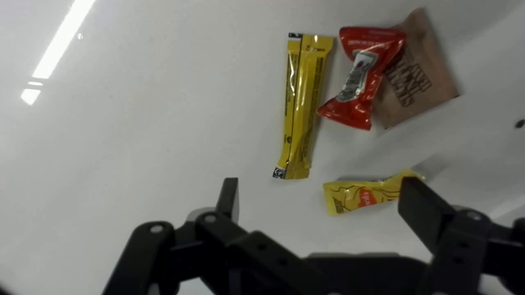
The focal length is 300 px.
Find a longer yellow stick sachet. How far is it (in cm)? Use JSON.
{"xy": [301, 107], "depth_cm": 21.1}
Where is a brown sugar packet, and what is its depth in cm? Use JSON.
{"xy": [416, 82], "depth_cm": 19.4}
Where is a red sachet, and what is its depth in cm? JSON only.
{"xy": [361, 78], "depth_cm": 19.3}
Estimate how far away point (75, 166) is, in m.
0.282
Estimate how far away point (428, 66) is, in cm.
19.2
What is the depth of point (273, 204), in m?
0.266
